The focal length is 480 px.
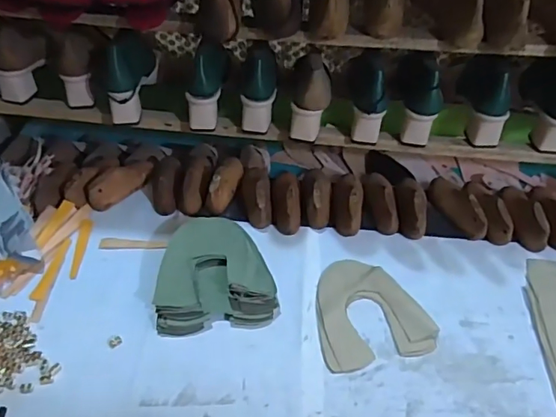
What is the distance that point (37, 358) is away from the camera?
0.65 metres

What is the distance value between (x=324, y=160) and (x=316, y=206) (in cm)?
35.9

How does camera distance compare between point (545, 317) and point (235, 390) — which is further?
point (545, 317)

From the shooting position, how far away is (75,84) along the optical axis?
32.55 inches

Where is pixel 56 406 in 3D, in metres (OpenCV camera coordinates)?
(-0.282, 0.252, 0.613)

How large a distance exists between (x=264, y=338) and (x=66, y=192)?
419 mm

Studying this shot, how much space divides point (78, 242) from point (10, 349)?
19.5cm

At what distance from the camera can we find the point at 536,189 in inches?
34.79

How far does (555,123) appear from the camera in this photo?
794mm

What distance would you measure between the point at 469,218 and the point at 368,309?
24.4cm

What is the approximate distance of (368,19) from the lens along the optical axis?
662 millimetres

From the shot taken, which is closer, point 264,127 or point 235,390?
point 235,390

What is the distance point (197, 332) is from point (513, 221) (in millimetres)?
552

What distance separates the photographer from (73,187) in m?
0.81

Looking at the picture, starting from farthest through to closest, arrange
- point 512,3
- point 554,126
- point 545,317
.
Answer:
point 554,126 > point 545,317 > point 512,3

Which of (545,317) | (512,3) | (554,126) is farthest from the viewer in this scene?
(554,126)

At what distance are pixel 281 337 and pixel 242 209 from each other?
249 millimetres

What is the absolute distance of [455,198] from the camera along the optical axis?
0.83 m

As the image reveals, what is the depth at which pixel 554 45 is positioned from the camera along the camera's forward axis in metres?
0.69

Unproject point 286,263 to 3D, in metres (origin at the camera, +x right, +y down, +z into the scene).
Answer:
(0.013, 0.088, 0.776)

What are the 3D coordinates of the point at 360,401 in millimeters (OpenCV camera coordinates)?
(106, 249, 635)

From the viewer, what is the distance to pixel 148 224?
82.8cm

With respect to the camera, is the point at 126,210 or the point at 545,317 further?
the point at 126,210
